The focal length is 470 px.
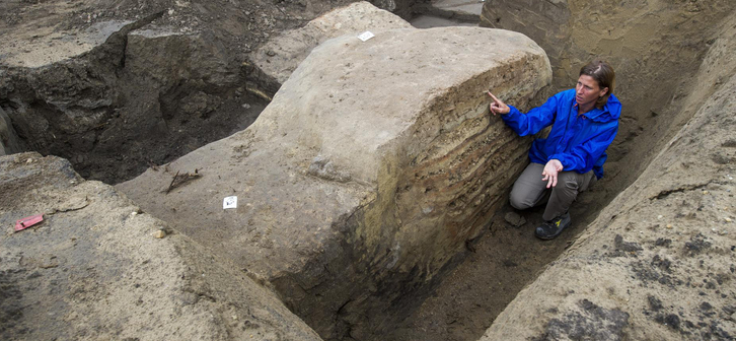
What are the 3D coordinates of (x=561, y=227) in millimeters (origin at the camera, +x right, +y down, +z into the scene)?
(1321, 391, 3186)

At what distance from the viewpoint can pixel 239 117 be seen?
458 cm

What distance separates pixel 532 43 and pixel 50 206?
290 cm

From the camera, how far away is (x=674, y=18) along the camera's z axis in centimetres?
339

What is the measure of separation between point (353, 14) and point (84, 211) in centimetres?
371

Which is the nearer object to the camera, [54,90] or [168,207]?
[168,207]

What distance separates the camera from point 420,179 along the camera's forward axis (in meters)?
2.61

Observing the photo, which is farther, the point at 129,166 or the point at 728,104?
the point at 129,166

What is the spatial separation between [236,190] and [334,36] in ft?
8.90

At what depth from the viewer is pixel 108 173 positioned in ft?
13.1

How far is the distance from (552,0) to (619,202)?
2.30 meters

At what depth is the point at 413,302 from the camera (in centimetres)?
294

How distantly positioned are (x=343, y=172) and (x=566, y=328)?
1274mm

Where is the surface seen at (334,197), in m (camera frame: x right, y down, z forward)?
(-0.17, 0.13, 2.33)

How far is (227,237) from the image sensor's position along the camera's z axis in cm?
218

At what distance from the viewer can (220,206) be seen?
2355 millimetres

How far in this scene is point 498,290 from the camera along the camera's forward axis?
302 cm

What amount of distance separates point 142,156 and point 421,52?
2.64 metres

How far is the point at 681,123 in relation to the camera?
2.80 meters

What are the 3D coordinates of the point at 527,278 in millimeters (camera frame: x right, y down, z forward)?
(1038, 701, 3031)

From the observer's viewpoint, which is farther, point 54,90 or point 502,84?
point 54,90

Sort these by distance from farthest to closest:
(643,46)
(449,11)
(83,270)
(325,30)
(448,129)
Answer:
(449,11), (325,30), (643,46), (448,129), (83,270)

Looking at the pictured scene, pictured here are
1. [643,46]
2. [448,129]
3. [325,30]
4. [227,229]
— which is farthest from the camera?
[325,30]
